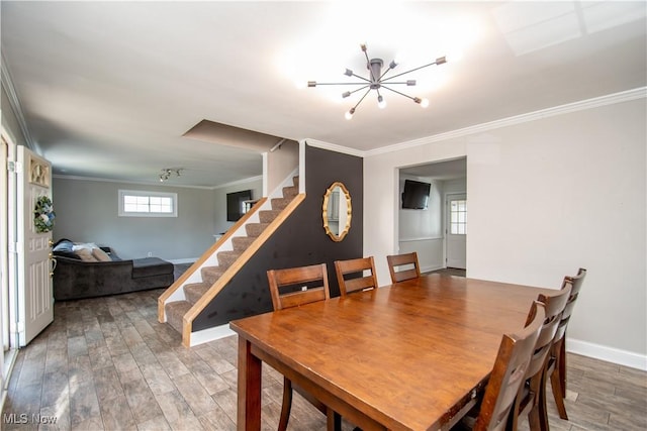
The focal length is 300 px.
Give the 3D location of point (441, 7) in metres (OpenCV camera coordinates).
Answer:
(0.58, -1.03, 1.49)

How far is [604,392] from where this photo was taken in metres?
2.17

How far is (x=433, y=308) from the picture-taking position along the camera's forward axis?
1694mm

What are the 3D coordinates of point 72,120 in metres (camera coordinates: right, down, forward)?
(-2.75, -1.04, 3.30)

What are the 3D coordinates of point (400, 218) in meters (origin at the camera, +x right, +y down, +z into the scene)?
(1.69, 0.07, 6.58)

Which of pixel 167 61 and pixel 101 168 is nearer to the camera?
pixel 167 61

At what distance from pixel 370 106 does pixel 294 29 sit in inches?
50.4

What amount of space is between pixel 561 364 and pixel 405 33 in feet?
7.85

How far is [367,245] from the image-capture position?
461cm

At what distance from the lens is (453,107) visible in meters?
2.80

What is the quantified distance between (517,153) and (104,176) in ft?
27.7

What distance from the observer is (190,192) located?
912cm

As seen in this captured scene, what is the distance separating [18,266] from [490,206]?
4.73 m

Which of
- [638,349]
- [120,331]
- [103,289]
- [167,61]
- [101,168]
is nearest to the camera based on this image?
[167,61]

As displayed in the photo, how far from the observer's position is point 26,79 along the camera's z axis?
230 centimetres

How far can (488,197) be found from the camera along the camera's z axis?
3316 mm

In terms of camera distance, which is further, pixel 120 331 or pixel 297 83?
pixel 120 331

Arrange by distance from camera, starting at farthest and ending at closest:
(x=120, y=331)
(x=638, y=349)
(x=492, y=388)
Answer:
(x=120, y=331) > (x=638, y=349) > (x=492, y=388)

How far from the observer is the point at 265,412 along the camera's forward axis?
1.96 metres

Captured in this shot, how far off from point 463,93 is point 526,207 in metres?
1.41

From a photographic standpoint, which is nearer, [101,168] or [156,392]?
[156,392]

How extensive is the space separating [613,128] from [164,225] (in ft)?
30.6

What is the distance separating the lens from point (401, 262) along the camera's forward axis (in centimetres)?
254
